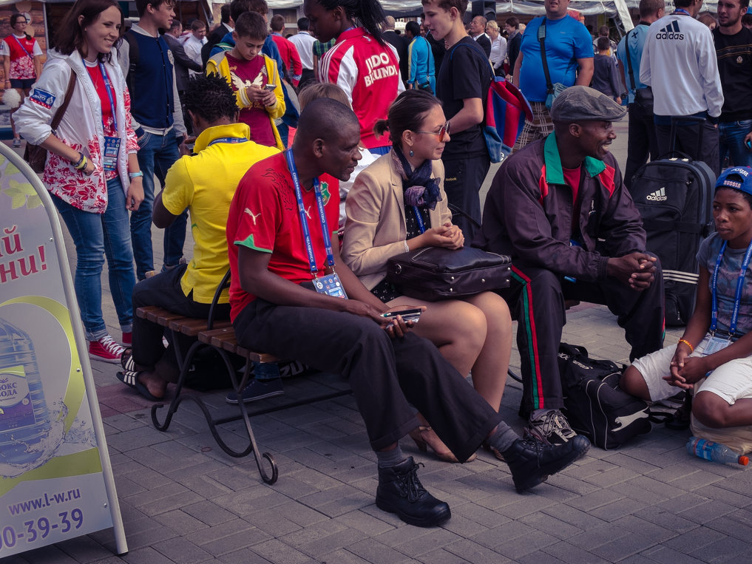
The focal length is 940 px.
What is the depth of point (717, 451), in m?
3.908
